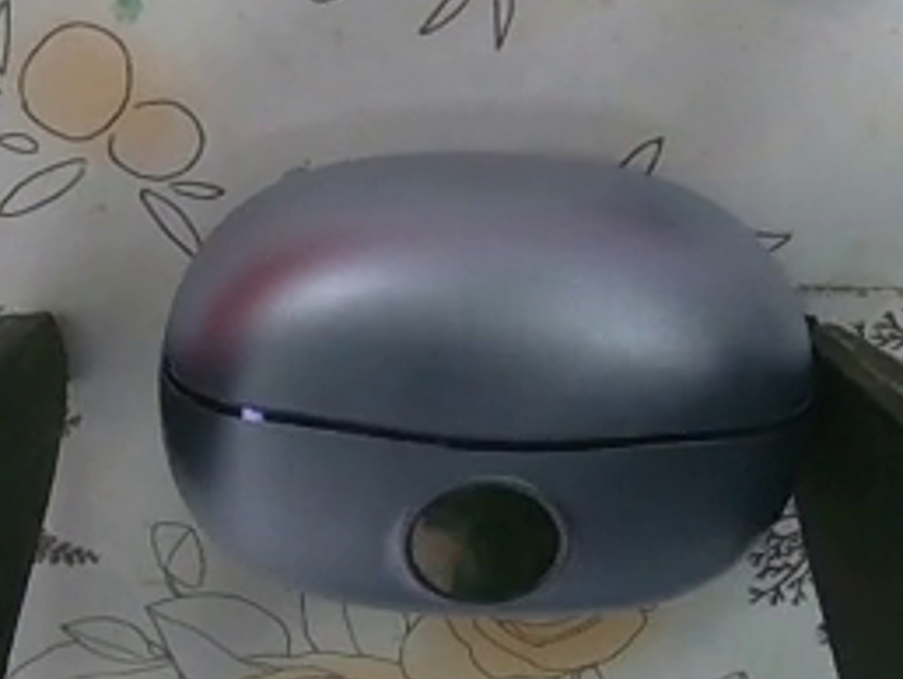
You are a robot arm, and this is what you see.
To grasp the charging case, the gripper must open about 4.3 centimeters.
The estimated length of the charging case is 6.2 centimeters.
